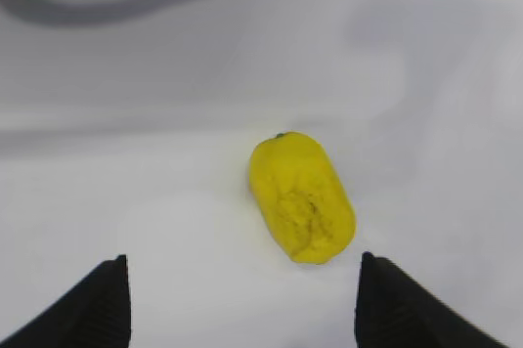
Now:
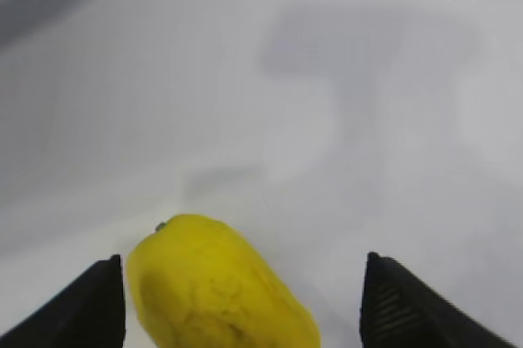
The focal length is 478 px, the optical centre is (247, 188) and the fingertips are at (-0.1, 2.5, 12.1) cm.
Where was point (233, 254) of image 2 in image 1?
[322, 163]
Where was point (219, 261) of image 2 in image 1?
[314, 165]
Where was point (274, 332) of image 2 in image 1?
[333, 215]
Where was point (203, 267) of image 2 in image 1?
[305, 165]
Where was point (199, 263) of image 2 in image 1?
[303, 162]
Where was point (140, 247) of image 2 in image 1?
[266, 143]
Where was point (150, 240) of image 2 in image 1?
[273, 141]
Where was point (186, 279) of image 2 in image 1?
[294, 169]
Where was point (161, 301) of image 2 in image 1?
[277, 177]
